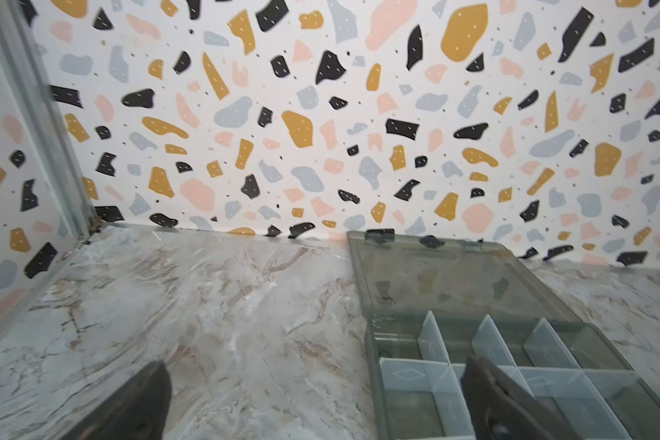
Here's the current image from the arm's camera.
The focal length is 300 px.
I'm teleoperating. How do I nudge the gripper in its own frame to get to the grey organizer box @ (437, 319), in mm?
Right by 147 millimeters; down by 197 millimeters; forward by 208 millimeters
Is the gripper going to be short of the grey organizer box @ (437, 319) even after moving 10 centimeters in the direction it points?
Yes
